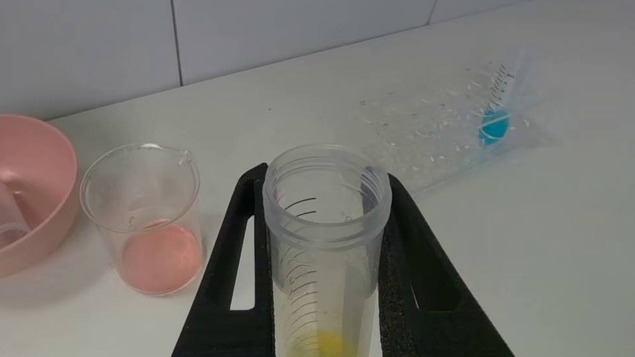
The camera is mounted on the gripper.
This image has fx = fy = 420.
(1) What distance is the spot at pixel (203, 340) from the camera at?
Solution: Approx. 71 millimeters.
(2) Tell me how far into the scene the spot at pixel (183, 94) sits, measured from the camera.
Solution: Approx. 506 millimeters.
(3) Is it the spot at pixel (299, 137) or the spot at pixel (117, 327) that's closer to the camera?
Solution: The spot at pixel (117, 327).
